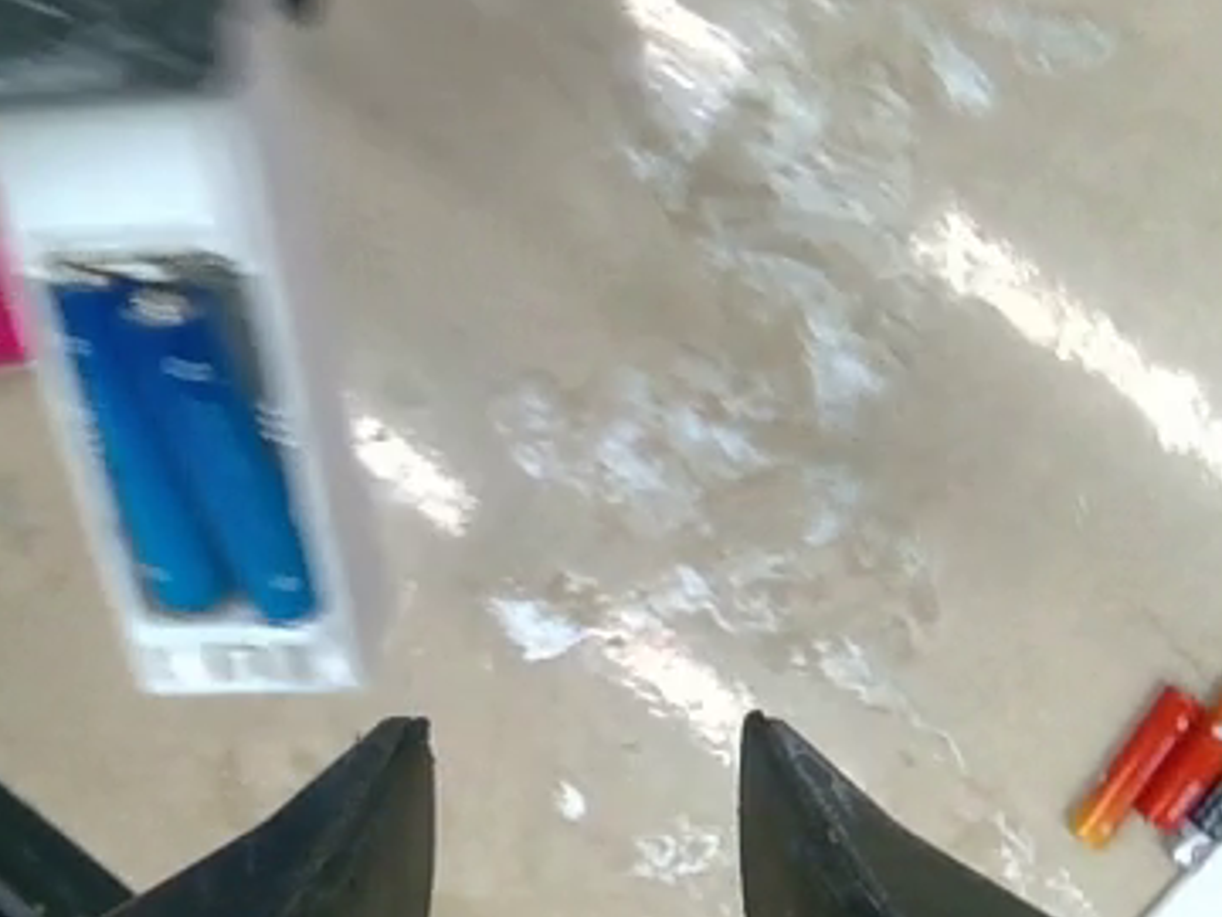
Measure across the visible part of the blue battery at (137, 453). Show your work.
Real span ≈ 4.1 cm
Edge pixels: (75, 283), (195, 612)
Apparent span = sqrt((195 - 75)^2 + (612 - 283)^2) = 350 px
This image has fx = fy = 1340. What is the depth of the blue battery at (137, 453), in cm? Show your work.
Depth = focal length * real span / apparent span = 1340 * 4.1 / 350 = 15.7 cm
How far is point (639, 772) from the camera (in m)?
0.352
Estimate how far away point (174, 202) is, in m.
0.137
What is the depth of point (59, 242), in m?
0.140
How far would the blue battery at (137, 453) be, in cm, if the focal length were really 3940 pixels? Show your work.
Depth = focal length * real span / apparent span = 3940 * 4.1 / 350 = 46.2 cm
